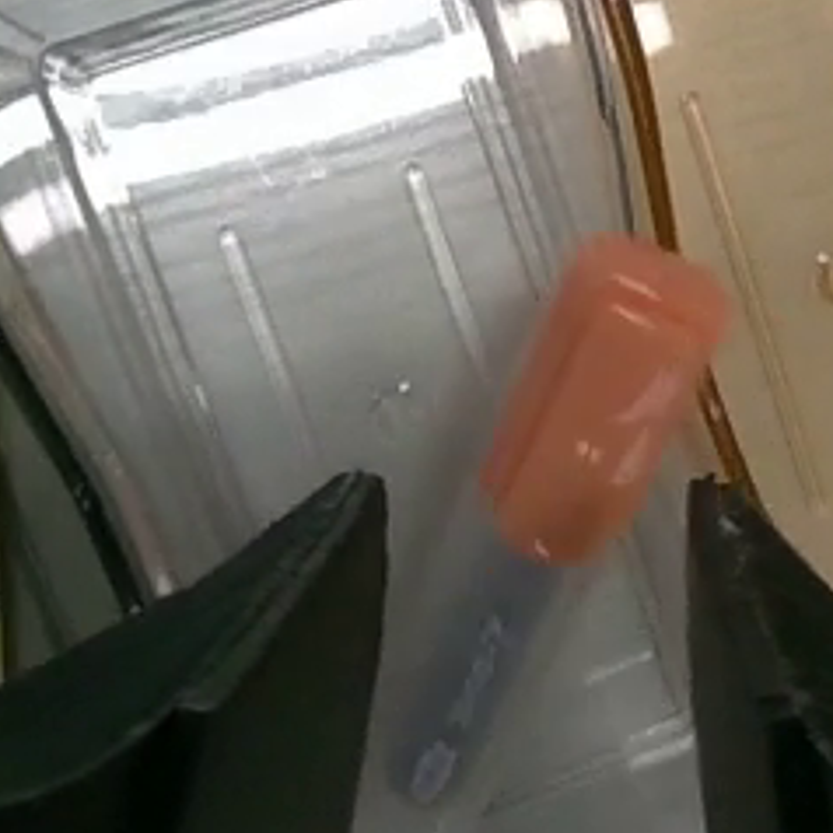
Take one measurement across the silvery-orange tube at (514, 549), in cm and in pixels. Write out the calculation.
Physical span ≈ 2.0 cm
Edge pixels: (454, 520), (579, 582)
Apparent span = sqrt((579 - 454)^2 + (582 - 520)^2) = 140 px
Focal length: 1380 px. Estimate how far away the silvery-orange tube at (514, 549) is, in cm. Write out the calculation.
Distance from the camera = focal length * physical span / apparent span = 1380 * 2.0 / 140 = 19.7 cm
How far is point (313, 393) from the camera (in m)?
0.230
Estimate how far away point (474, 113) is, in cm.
23.0
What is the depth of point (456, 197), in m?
0.231
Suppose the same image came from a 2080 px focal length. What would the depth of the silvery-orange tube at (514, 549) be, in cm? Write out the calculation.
Distance from the camera = focal length * physical span / apparent span = 2080 * 2.0 / 140 = 29.7 cm
